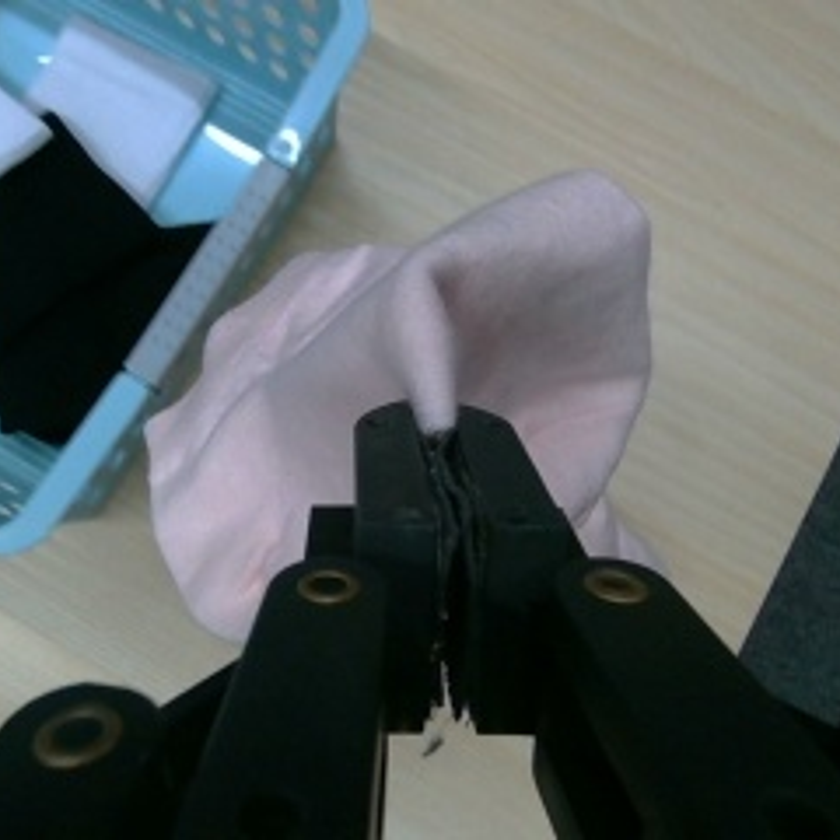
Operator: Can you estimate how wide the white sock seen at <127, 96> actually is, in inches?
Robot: Just about 2.0 in.
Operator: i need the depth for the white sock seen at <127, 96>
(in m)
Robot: 0.318 m, roughly.
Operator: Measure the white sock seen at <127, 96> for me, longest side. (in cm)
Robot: My estimate is 7.0 cm.
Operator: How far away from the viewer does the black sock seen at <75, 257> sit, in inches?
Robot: That's 11.4 in.
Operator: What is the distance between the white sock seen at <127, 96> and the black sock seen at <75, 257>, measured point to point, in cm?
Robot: Just about 7.9 cm.
